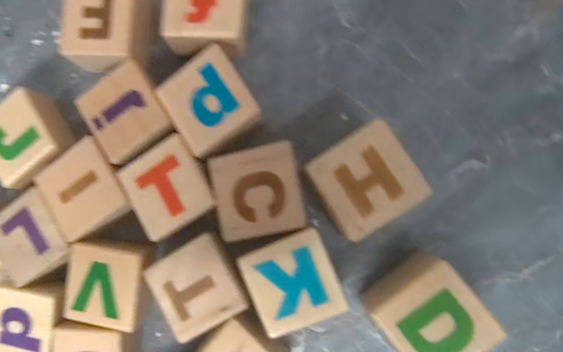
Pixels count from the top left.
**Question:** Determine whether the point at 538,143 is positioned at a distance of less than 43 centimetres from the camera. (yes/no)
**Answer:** yes

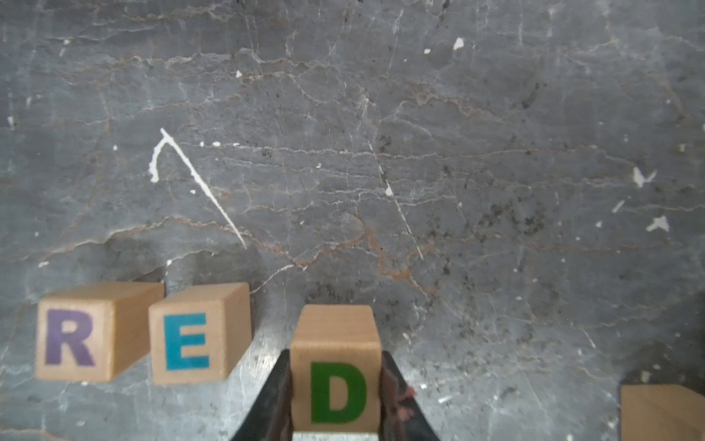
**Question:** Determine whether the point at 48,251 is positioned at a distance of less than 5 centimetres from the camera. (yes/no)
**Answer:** no

